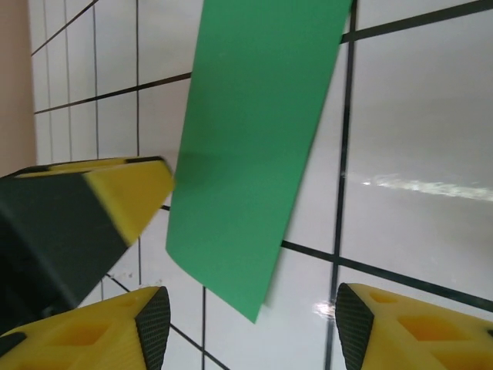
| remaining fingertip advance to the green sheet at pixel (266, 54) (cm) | 11.1 |
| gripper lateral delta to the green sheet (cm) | right 0.8 |
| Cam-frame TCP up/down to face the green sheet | up |
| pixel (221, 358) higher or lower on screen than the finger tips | lower |
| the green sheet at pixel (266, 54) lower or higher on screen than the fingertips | higher |
